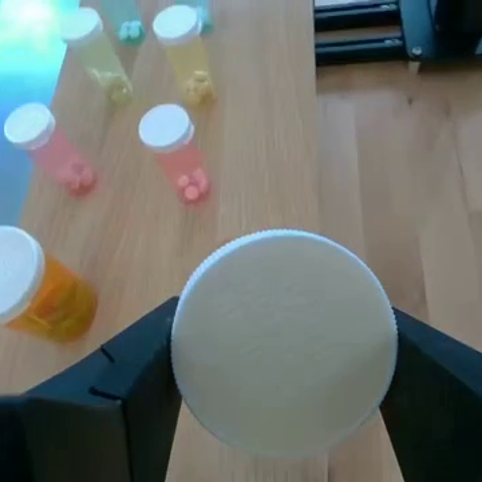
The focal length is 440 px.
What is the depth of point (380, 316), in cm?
9.0
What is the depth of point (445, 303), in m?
0.364
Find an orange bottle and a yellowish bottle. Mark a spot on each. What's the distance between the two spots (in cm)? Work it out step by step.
Orange bottle: at (8, 285), depth ≈ 19.7 cm
Yellowish bottle: at (178, 26), depth ≈ 24.8 cm
Offset across the image ≈ 16.0 cm
Depth offset = 24.8 - 19.7 = 5.1 cm
Distance = √(offset across the image² + depth offset²) = √(16.0² + 5.1²) = 16.8 cm
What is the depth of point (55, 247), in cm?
27.4
